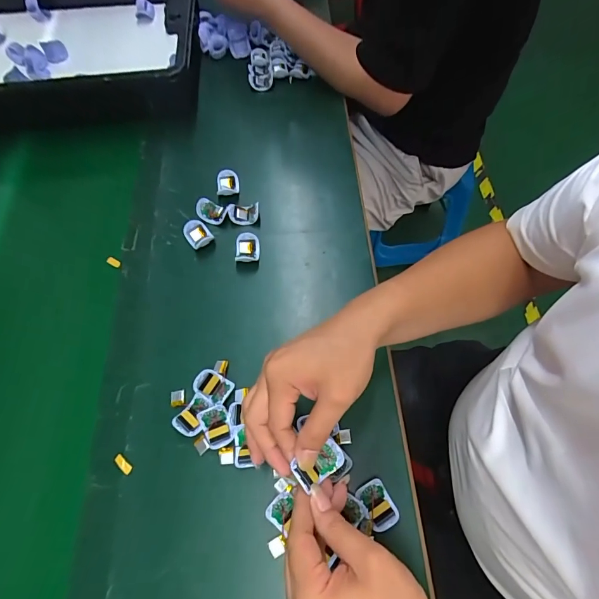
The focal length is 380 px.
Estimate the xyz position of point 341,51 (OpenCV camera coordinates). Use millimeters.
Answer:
(70, -405, 615)

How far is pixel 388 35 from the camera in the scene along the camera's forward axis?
0.593 metres

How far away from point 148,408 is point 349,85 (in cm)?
60.1

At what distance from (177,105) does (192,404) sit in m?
0.478

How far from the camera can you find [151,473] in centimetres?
40.1

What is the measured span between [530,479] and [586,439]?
0.283 feet

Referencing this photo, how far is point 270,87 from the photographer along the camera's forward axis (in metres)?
0.665

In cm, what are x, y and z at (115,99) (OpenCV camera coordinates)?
(-28.0, -30.7, 60.2)

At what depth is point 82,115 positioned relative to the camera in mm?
631

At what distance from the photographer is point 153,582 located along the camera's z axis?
14.20 inches

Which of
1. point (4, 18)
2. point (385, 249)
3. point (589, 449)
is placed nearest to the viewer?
point (589, 449)

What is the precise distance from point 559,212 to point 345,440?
297mm

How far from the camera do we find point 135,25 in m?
0.767

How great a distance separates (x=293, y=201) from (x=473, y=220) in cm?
112.6

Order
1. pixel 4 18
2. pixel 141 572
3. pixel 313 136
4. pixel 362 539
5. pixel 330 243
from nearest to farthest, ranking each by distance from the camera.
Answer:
1. pixel 362 539
2. pixel 141 572
3. pixel 330 243
4. pixel 313 136
5. pixel 4 18

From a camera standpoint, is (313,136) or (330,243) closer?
(330,243)

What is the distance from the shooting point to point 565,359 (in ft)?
0.812

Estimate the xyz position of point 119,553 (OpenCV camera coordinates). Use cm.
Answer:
(-17.1, 24.2, 37.1)

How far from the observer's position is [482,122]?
0.776 meters

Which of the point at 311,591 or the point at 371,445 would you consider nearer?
the point at 311,591

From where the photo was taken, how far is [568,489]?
0.254 metres

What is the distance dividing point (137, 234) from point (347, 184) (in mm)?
313

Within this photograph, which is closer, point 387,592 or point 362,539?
point 387,592
